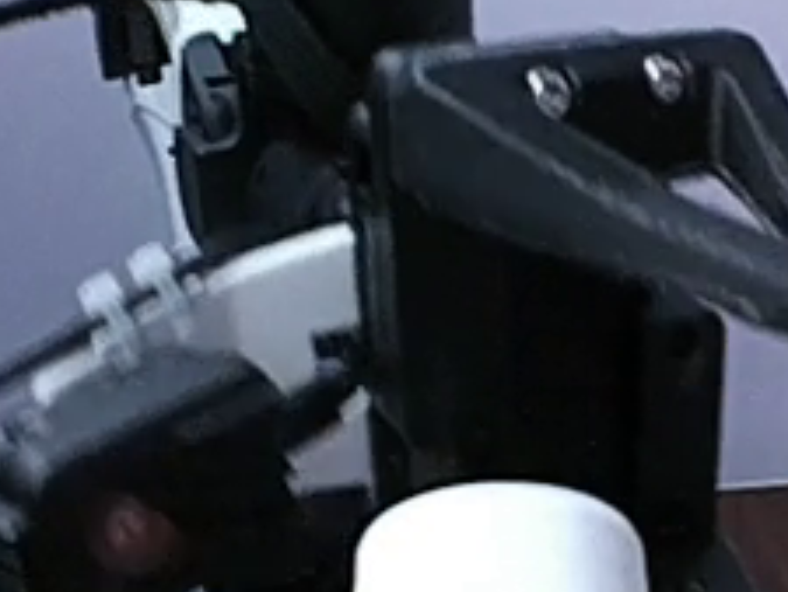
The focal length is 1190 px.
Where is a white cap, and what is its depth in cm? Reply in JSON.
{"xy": [464, 551], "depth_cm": 9.1}
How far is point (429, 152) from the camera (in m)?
0.172
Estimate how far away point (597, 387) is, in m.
0.220
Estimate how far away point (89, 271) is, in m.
0.754
